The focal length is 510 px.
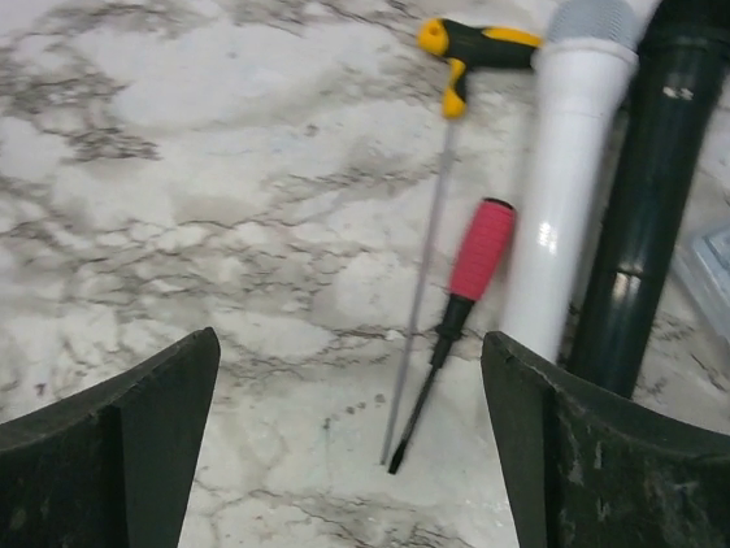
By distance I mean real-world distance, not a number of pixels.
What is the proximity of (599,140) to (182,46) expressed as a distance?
26.4 centimetres

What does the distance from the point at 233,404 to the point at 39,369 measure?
0.453ft

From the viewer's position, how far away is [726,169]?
0.272 metres

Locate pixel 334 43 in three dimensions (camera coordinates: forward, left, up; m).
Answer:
(0.316, 0.019, 0.143)

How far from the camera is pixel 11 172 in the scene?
0.349 metres

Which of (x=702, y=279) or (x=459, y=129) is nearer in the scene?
(x=702, y=279)

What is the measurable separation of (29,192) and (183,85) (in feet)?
0.429

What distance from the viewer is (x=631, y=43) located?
244 millimetres

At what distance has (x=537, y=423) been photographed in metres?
0.100

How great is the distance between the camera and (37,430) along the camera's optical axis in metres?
0.081

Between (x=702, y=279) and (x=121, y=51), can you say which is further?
(x=121, y=51)

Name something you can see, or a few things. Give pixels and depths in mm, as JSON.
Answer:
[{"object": "red-handled screwdriver", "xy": [481, 251], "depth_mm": 272}, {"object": "white microphone", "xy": [569, 182], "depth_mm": 251}]

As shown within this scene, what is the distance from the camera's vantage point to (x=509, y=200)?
0.290m

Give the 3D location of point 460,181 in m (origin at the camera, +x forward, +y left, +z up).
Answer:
(0.296, -0.055, 0.054)

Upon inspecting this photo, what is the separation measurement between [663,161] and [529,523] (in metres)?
0.204

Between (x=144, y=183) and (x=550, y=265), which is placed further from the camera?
(x=144, y=183)

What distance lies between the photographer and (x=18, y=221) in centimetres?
34.5

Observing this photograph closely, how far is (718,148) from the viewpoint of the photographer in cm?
27.3
